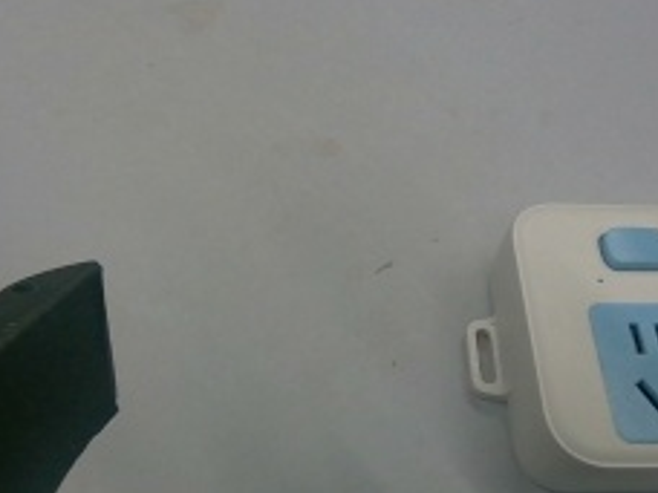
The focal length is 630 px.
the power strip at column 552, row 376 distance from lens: 144 millimetres
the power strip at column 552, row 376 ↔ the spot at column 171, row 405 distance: 98 millimetres
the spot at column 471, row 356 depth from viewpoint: 172 millimetres
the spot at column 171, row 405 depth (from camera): 169 millimetres
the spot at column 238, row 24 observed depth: 254 millimetres
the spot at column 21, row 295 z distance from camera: 80 millimetres
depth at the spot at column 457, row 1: 265 millimetres
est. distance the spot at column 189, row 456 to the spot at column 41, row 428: 93 millimetres
